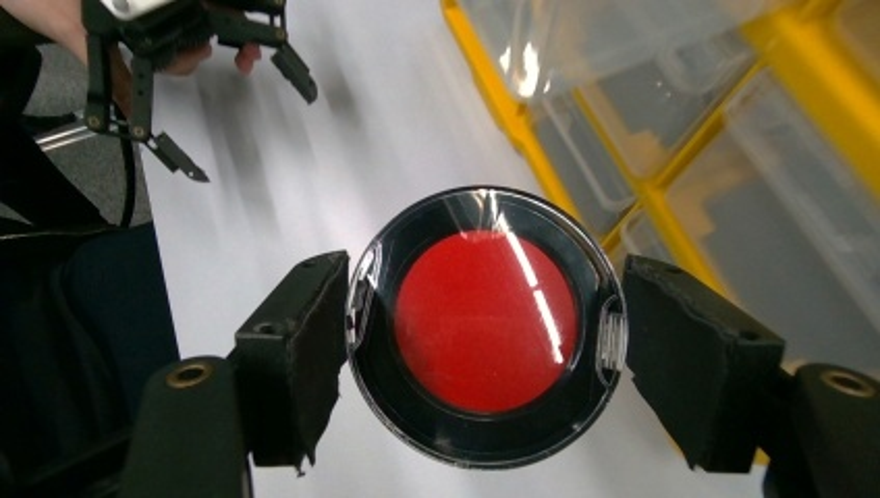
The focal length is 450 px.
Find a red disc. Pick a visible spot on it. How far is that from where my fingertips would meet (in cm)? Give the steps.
Where the fingertips would meet: pixel (474, 283), depth ≈ 11.2 cm
Red disc: pixel (484, 314), depth ≈ 8.3 cm
Ahead = object depth - fingertip depth = 8.3 - 11.2 = -2.9 cm
Right of the fingertips ≈ 0.0 cm
Down from the fingertips ≈ 0.4 cm
Straight-line distance = √(ahead² + right² + down²) = √((-2.9)² + 0.0² + 0.4²) = 2.9 cm
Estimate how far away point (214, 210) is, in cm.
35.0
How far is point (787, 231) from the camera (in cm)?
14.9
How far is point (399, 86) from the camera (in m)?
0.383
